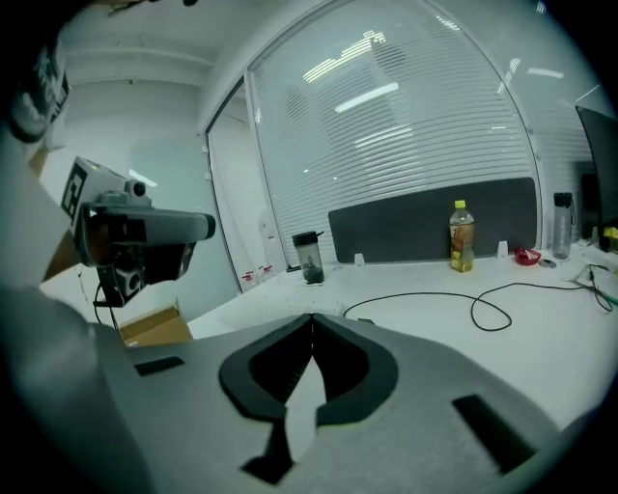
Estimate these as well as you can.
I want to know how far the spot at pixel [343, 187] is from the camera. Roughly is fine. About 60 cm.
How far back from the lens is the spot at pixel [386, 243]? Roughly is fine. Roughly 51 cm.
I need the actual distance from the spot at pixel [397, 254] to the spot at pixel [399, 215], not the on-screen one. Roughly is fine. It's about 14 cm.
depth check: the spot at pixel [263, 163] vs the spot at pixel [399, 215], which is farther The more distant is the spot at pixel [263, 163].
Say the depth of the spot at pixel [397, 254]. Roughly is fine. Estimated at 50 cm.
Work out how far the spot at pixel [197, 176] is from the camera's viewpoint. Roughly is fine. 127 cm from the camera.
